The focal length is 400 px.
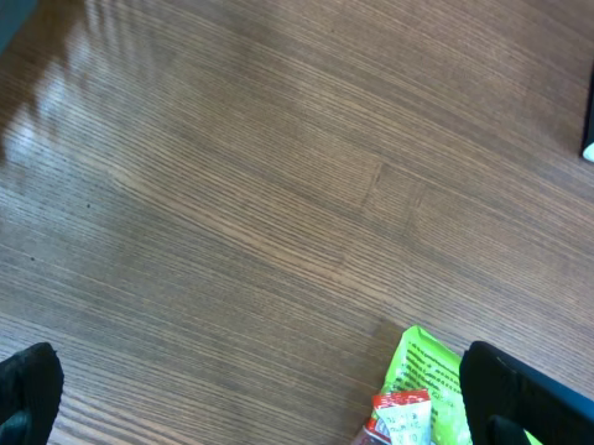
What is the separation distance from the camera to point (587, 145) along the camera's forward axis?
1.089 ft

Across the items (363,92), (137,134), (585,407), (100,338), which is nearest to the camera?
(585,407)

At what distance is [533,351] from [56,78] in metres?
0.384

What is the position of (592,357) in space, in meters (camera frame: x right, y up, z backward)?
(0.224, -0.103, -0.322)

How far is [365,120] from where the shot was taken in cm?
29.7

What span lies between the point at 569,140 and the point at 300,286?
0.839 feet

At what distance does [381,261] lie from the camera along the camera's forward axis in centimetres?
28.6

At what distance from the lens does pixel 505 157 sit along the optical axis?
12.76 inches

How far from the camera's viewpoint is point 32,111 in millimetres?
238

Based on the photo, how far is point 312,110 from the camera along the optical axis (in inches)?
11.29

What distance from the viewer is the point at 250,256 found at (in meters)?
0.263

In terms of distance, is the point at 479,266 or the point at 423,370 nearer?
the point at 423,370

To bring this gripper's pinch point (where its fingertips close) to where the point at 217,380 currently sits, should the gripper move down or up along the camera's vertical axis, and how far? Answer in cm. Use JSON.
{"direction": "down", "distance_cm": 6.5}

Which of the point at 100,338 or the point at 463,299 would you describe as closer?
the point at 100,338

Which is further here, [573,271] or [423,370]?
[573,271]

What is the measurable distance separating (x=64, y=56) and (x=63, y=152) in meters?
0.064

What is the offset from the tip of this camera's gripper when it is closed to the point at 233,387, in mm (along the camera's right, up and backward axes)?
(-32, -70, -155)

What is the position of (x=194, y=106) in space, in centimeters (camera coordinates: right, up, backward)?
(-6.9, 7.8, -26.5)

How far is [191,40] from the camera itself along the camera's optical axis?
0.270 metres

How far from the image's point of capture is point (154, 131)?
256mm

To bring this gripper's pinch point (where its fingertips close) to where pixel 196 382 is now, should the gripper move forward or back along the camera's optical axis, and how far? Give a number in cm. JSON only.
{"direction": "forward", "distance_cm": 14.9}

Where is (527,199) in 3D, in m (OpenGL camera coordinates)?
(0.178, 0.018, -0.324)

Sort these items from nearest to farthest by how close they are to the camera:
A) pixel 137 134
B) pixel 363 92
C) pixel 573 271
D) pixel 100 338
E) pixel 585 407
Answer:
pixel 585 407, pixel 100 338, pixel 137 134, pixel 363 92, pixel 573 271

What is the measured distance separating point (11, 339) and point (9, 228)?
6.6 centimetres

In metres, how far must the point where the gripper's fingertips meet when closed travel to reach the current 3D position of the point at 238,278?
0.167

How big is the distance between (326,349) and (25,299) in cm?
18.9

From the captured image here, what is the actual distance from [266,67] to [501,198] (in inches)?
7.97
